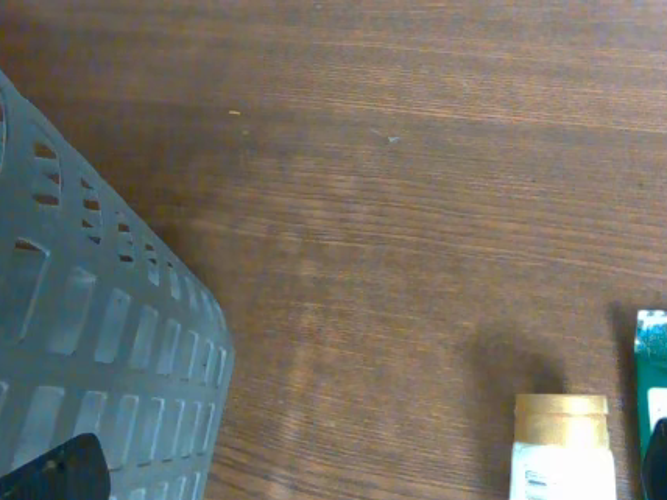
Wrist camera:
Quick sanity check: is the grey slotted basket near column 45, row 332 closer than 5 cm to the end effector tips? Reply YES or NO.
NO.
